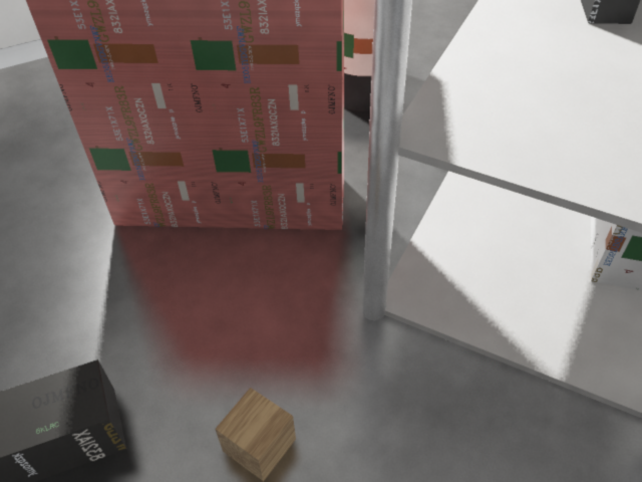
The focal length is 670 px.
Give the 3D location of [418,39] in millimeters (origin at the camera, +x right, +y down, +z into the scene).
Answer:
(103, -212, 706)

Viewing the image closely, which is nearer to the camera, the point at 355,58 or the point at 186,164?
the point at 186,164

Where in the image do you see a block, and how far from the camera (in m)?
[256,433], 0.395 m

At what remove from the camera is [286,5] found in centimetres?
38.8

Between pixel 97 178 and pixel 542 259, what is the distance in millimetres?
340

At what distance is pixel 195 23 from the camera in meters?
0.400

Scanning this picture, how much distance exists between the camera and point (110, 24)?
40.4cm

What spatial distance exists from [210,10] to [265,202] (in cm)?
16.4

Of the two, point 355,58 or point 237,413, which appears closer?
point 237,413

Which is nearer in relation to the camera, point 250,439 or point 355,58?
point 250,439

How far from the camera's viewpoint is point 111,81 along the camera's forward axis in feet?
1.431

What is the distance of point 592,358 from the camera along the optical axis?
0.451 meters

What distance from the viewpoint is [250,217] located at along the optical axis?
0.531 meters

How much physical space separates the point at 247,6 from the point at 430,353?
255mm

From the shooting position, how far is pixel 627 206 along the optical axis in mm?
329

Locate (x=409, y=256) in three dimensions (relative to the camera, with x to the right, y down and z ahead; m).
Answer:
(0.068, 0.012, 0.511)

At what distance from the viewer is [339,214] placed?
52.3 cm

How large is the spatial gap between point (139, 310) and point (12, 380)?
0.096 meters
